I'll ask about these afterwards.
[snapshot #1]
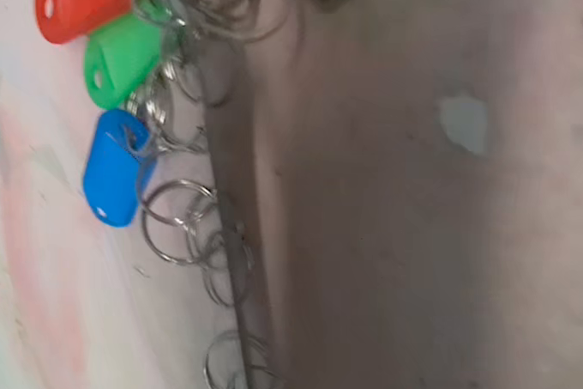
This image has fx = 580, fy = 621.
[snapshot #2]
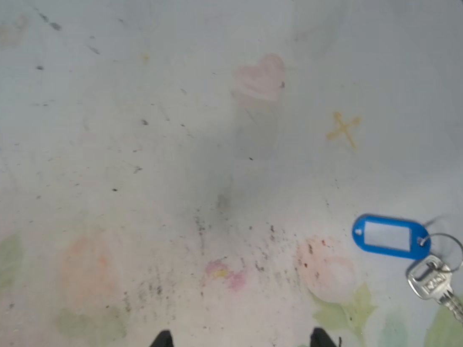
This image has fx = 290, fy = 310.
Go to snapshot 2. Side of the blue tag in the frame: right.
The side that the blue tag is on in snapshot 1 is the left.
